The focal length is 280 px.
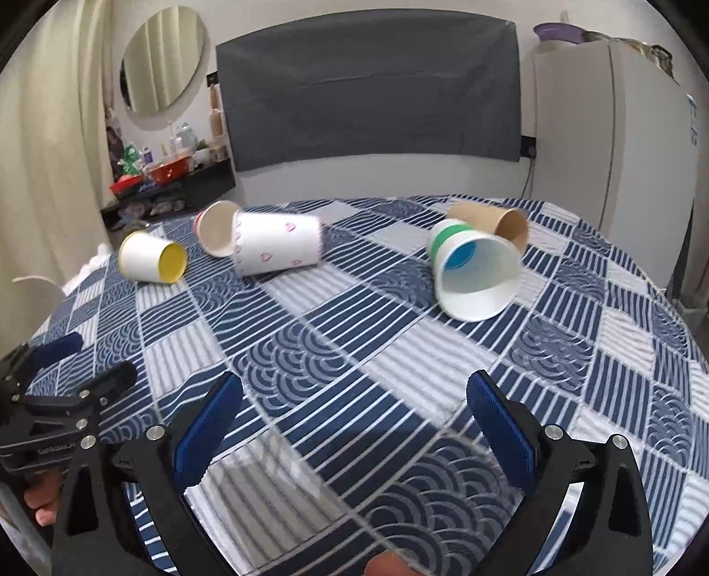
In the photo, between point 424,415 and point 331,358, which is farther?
point 331,358

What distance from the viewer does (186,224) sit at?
51.0 cm

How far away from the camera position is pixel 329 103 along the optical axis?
859 millimetres

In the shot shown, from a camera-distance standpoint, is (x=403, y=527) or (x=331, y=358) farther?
(x=331, y=358)

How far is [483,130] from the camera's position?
83.9 centimetres

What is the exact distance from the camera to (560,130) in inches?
24.65

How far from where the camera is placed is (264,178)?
1.068 metres

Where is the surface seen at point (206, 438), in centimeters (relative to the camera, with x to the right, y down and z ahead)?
(-4.9, 5.0, 7.3)

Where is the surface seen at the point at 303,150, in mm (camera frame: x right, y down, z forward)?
(-196, -537, 979)

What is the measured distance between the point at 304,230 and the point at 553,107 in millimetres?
1008

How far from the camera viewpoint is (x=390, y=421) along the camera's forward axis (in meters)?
0.154

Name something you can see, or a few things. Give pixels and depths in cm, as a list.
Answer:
- yellow-rimmed cup (152, 263): 28.2 cm
- brown cup (492, 221): 25.0 cm
- green-banded cup (476, 273): 25.1 cm
- red-banded cup (216, 228): 34.3 cm

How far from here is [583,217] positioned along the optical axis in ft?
1.995

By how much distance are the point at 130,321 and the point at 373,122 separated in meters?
0.967

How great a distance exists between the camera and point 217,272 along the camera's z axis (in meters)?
0.323

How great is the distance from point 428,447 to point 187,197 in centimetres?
102.5

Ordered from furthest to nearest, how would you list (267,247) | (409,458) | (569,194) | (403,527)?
(569,194) > (267,247) > (409,458) > (403,527)

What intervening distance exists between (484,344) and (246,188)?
3.872 ft
